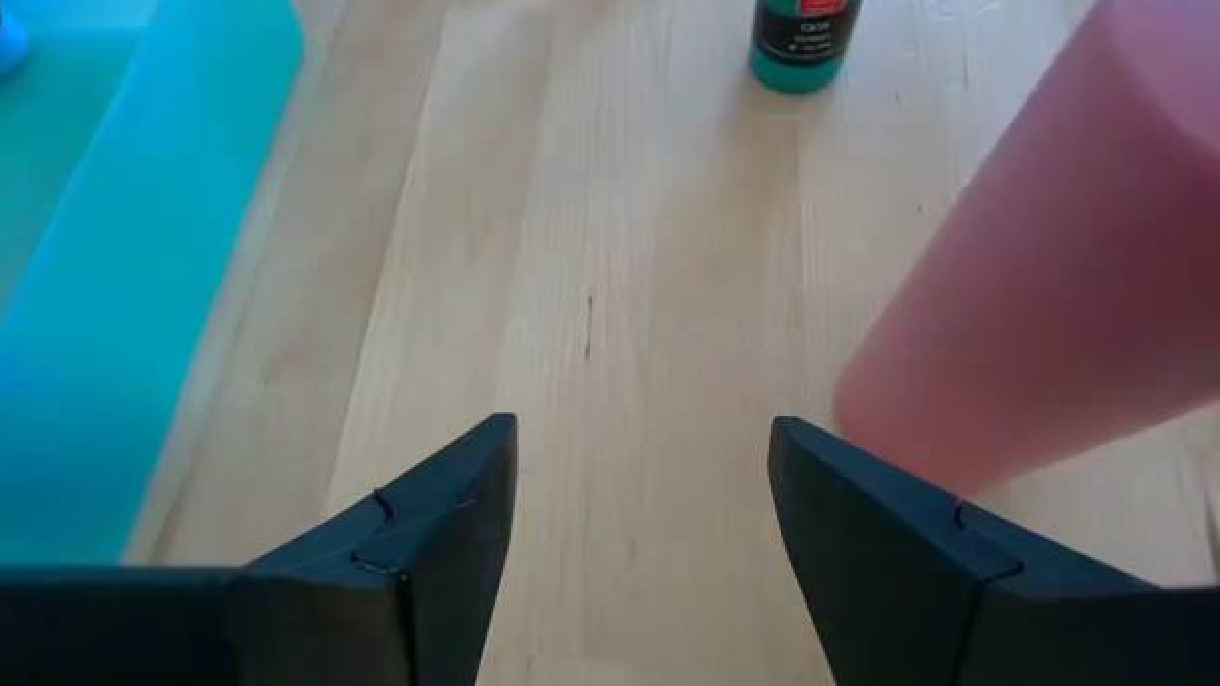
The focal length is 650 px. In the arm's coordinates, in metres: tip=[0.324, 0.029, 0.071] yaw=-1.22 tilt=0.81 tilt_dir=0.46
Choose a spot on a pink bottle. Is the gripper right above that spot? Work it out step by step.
Pink bottle: pixel (1039, 351)
Where the gripper would land: (651, 525)
Gap right in the image ≈ 0.062 m
Gap up in the image ≈ 0.010 m
Image right, in the arm's axes = (cos(yaw), sin(yaw)) = (cos(-1.22), sin(-1.22)) = (0.344, -0.939)
Image up, in the arm's axes = (-sin(yaw), cos(yaw)) = (0.939, 0.344)
Move = gap right × image right + gap up × image up = 0.062 × (0.344, -0.939) + 0.010 × (0.939, 0.344) = (0.031, -0.055) m
Target = tip + move = (0.324, 0.029) + (0.031, -0.055) = (0.355, -0.026) m
Length of the move = √(0.031² + (-0.055)²) = 0.063 m
Lined up (within 0.02 m)? 0.063 ≥ 0.02, so no
